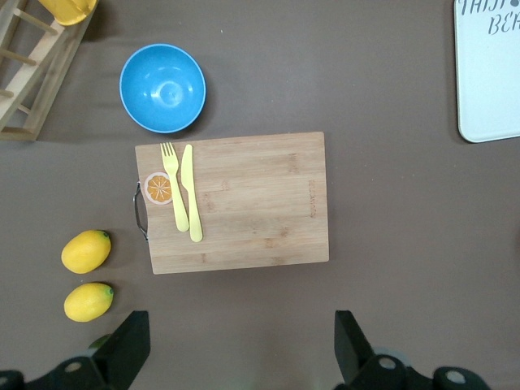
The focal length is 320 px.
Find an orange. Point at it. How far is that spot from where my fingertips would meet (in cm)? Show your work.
Where the fingertips would meet: at (242, 317), depth ≈ 16.4 cm
Orange: at (158, 190), depth ≈ 55.2 cm
Forward = object depth − fingertip depth = 55.2 − 16.4 = 38.8 cm
Right of the fingertips ≈ -17.3 cm
Down from the fingertips ≈ -7.6 cm
Distance = √(forward² + right² + down²) = √(38.8² + (-17.3)² + (-7.6)²) = 43.2 cm
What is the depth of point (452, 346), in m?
0.631
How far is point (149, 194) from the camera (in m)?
0.553
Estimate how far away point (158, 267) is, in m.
0.579
